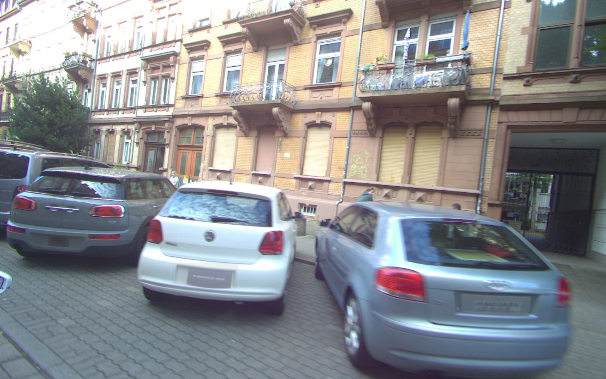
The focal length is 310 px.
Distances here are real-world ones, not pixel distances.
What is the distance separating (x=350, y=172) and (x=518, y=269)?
9802mm

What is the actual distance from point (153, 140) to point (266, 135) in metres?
9.66

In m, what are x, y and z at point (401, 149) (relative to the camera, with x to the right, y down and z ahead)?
(3.52, -1.69, 11.26)

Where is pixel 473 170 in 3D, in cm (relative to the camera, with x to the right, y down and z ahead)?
(536, -84, 988)

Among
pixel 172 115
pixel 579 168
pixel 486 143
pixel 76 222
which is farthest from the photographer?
pixel 172 115

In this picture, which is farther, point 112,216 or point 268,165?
point 268,165

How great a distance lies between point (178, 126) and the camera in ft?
58.3

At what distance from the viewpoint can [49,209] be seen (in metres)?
4.22

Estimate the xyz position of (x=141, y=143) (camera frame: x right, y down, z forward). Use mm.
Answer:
(-10233, -3299, 19528)

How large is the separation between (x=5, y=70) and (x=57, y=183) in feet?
136

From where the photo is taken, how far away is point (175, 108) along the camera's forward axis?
1796cm

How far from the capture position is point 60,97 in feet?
65.8

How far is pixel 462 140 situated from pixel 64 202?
409 inches

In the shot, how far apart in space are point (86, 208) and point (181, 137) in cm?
1494

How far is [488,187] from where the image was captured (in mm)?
9759

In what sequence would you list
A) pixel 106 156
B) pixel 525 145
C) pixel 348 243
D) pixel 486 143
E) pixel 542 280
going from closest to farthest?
pixel 542 280 → pixel 348 243 → pixel 486 143 → pixel 525 145 → pixel 106 156

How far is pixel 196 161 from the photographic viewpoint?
1737 cm

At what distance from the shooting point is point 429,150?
10765 millimetres

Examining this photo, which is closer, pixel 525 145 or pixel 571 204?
pixel 525 145

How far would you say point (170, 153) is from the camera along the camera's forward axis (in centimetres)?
1798

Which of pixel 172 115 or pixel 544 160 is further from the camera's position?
pixel 172 115

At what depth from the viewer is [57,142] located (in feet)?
64.1

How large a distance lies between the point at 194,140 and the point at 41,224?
45.7ft
